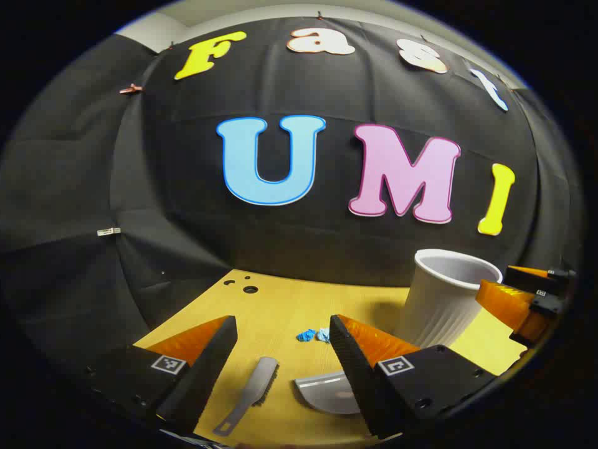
> Which one is more in the foreground, the spot at pixel (x=425, y=337) or the spot at pixel (x=229, y=280)?
1: the spot at pixel (x=229, y=280)
2: the spot at pixel (x=425, y=337)
2
> Find the distance between the spot at pixel (x=398, y=127) and the camera.
1: 239 mm
2: 441 mm
3: 130 mm
4: 813 mm
2
> Between the spot at pixel (x=403, y=328) and the spot at pixel (x=447, y=200), which is further from where the shot was taken?
1: the spot at pixel (x=403, y=328)
2: the spot at pixel (x=447, y=200)
2
